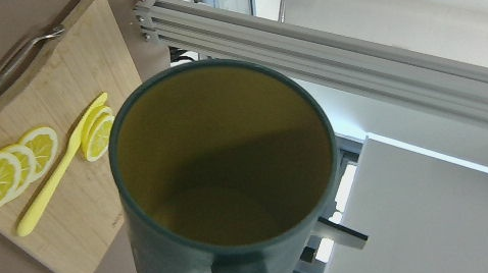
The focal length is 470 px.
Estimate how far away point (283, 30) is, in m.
0.525
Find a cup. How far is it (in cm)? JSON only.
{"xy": [225, 152], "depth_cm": 20.2}
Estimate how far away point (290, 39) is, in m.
0.517
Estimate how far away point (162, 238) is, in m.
0.128
